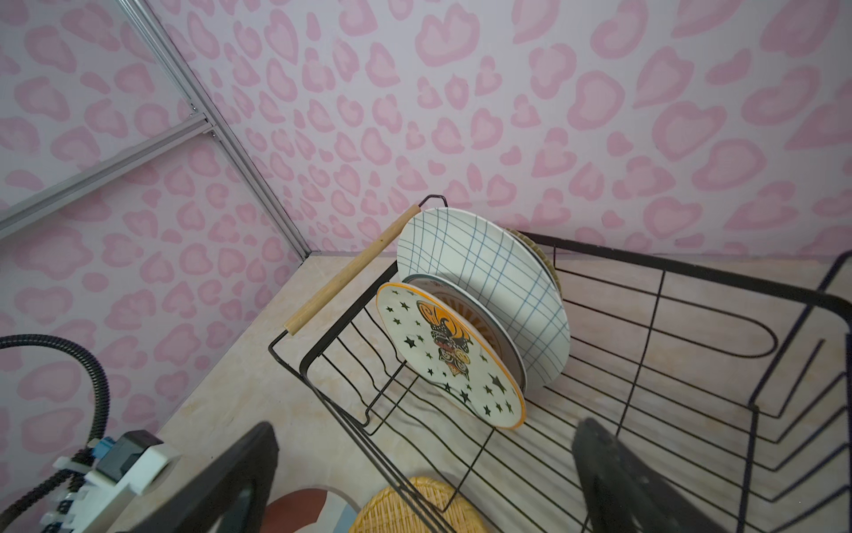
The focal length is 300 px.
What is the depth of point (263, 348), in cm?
66.1
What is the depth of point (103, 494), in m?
0.246
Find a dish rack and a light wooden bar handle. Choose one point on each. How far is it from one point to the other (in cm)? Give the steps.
Dish rack: at (711, 359), depth ≈ 36.4 cm
Light wooden bar handle: at (315, 304), depth ≈ 37.6 cm
Gap across the image ≈ 49.2 cm
Depth gap = 37.6 − 36.4 = 1.2 cm
Straight-line distance = √(gap across the image² + depth gap²) = √(49.2² + 1.2²) = 49.2 cm
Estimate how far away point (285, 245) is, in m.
0.910
